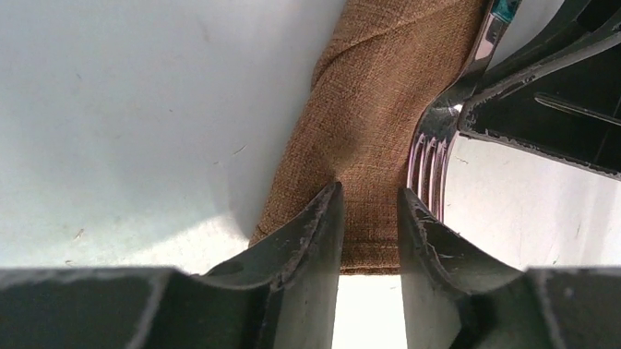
Tell me the sideways distance I'd have to cover to line up with the silver fork @ <436, 127>.
(a) 3.0 cm to the right
(b) 3.0 cm to the left
=> (a) 3.0 cm to the right
Tell me the sideways distance I'd have to cover to line up with the cloth @ <392, 57>. In centimeters, please.
=> 1.0 cm to the right
What distance along the pointing axis separates the jaws from the cloth @ <392, 57>?
(a) 1.8 cm
(b) 5.6 cm
(c) 3.1 cm
(d) 9.8 cm
=> (c) 3.1 cm
